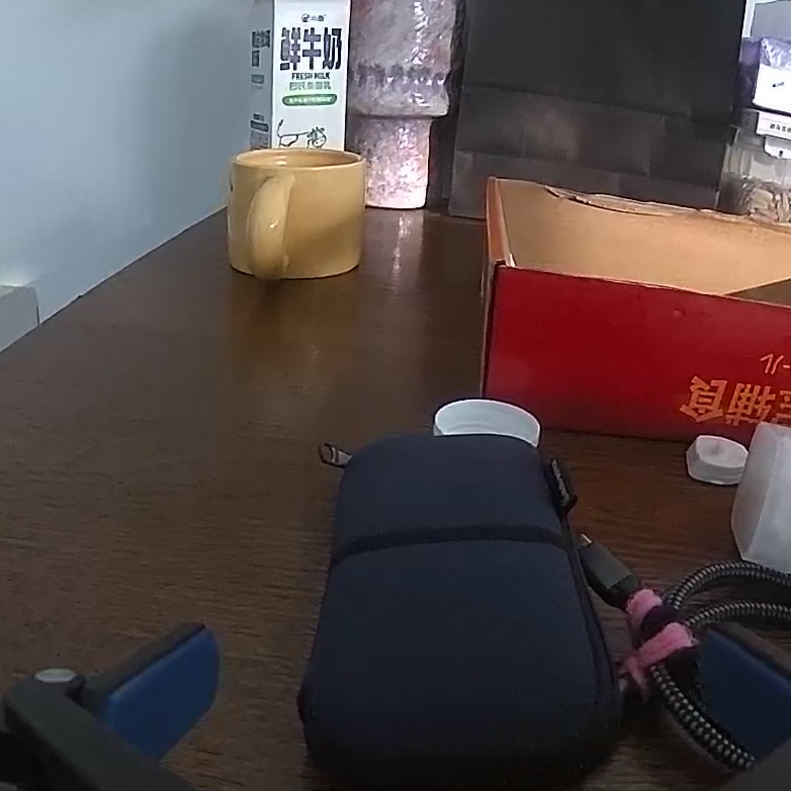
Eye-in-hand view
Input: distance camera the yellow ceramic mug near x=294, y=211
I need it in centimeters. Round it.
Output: 46 cm
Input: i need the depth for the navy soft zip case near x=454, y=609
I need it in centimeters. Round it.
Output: 18 cm
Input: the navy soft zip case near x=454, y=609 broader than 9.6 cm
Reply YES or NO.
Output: NO
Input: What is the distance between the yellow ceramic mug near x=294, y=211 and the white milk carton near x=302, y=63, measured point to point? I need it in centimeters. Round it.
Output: 23 cm
